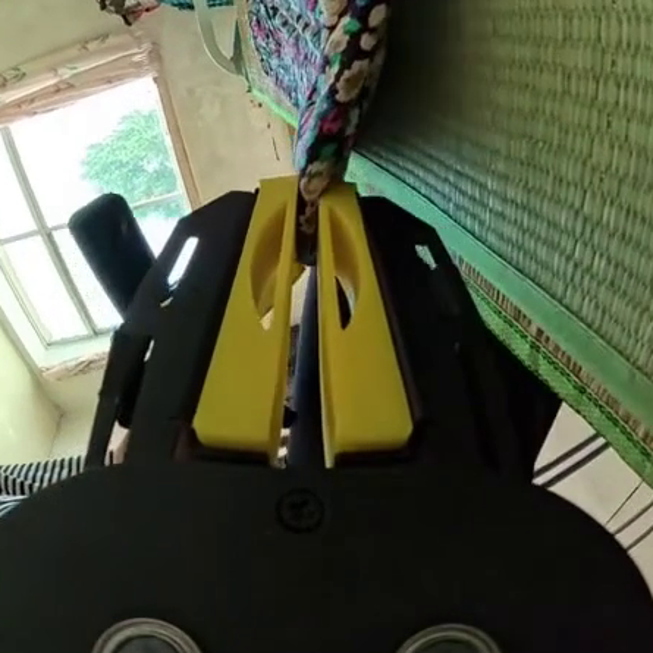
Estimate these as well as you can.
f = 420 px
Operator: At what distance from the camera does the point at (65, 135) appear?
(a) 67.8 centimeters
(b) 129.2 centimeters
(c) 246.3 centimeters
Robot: (c) 246.3 centimeters
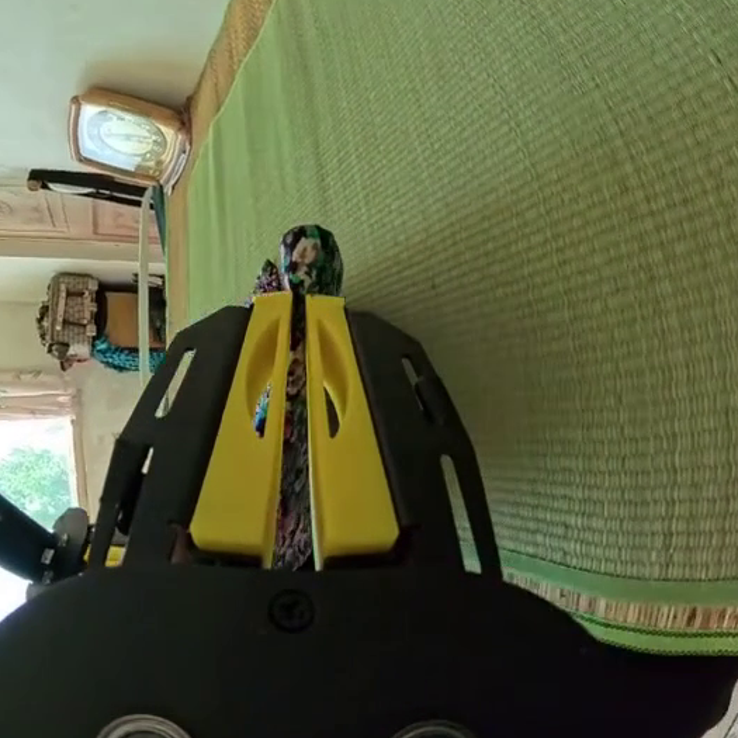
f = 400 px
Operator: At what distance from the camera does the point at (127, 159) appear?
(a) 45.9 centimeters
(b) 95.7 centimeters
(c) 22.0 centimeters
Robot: (b) 95.7 centimeters
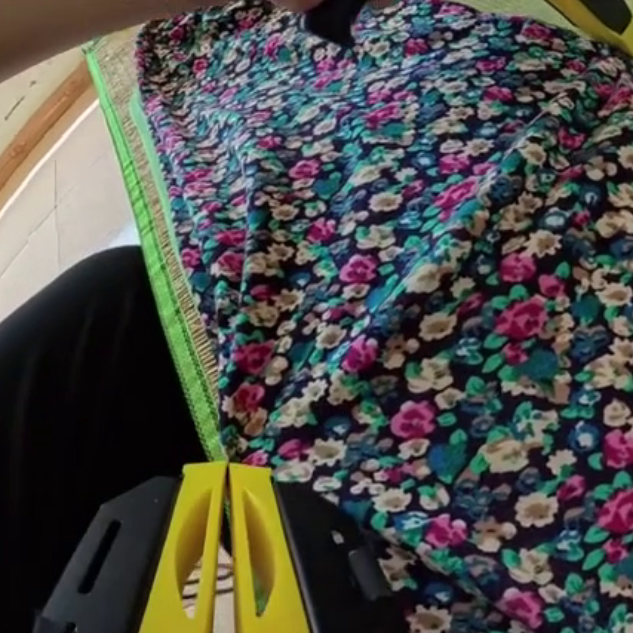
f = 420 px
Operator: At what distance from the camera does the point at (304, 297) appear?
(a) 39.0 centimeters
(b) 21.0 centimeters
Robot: (b) 21.0 centimeters
